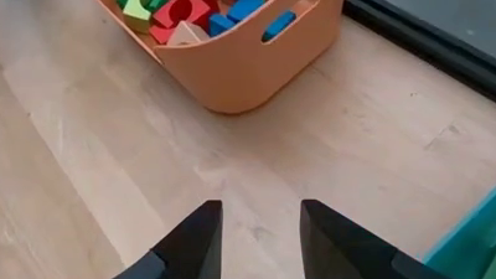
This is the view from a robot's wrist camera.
left-right and up-down from the gripper axis to the orange bin at pixel (233, 70) (cm)	left 0.3, up 0.4
the orange bin at pixel (233, 70) offset from the fingertips along pointing direction (cm)	19.7
